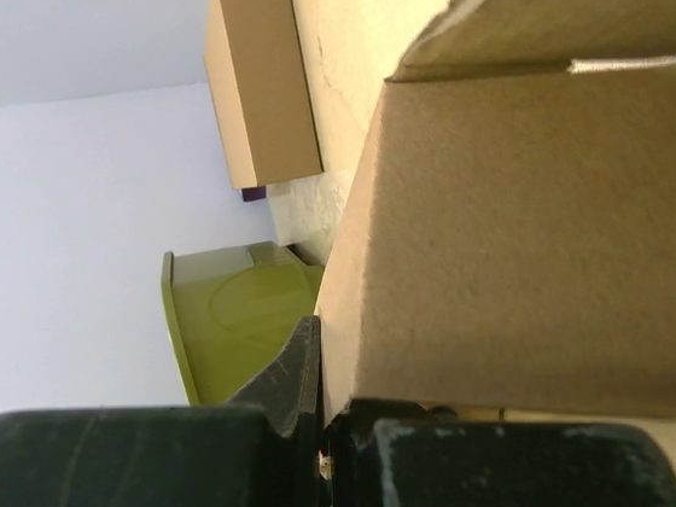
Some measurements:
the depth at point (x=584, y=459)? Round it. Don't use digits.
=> Three centimetres
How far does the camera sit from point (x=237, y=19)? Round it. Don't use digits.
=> Forty centimetres
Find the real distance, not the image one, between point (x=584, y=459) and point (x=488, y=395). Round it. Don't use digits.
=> Four centimetres
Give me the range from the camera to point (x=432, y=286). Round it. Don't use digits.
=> Seven centimetres
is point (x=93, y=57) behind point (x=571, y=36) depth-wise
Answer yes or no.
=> Yes
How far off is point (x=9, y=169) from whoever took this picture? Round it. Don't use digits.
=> Seventy-three centimetres
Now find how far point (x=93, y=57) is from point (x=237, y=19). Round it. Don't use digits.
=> Forty centimetres
